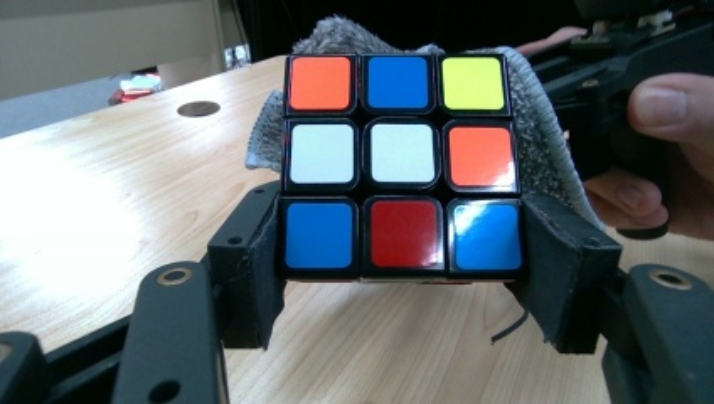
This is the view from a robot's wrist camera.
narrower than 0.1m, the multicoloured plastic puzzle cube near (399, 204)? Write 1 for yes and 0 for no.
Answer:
1
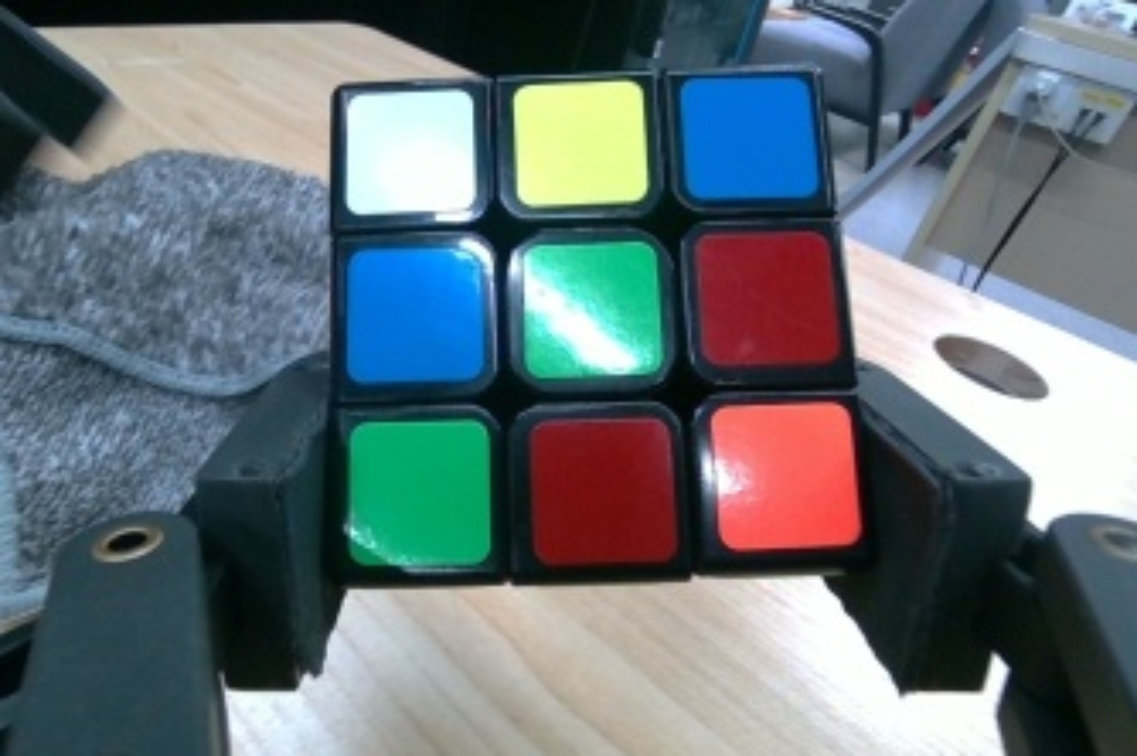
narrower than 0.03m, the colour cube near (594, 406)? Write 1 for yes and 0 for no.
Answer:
0
